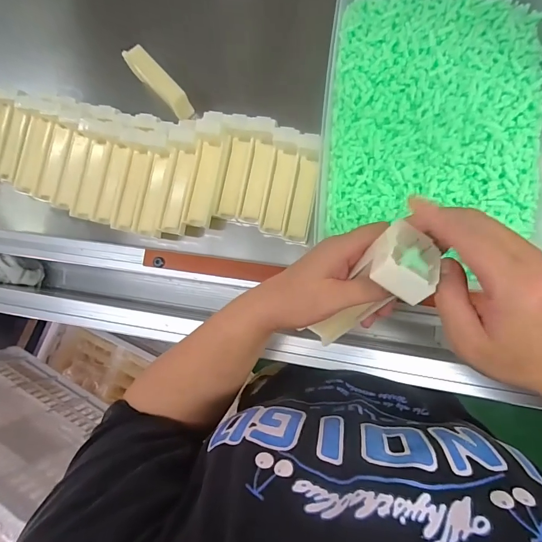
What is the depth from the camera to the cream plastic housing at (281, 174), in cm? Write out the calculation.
Edge pixels: (289, 127), (272, 234)
Real size across the view ≈ 15.1 cm
Size in the image = √((289 − 272)² + (234 − 127)²) = 108 px
Focal length ≈ 360 px
Distance = focal length × real size ÷ size in the image = 360 × 15.1 ÷ 108 = 50.3 cm
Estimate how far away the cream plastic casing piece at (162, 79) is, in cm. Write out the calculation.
Edge pixels: (128, 50), (194, 119)
Real size across the view ≈ 14.2 cm
Size in the image = √((194 − 128)² + (119 − 50)²) = 95 px
Distance = focal length × real size ÷ size in the image = 360 × 14.2 ÷ 95 = 53.8 cm
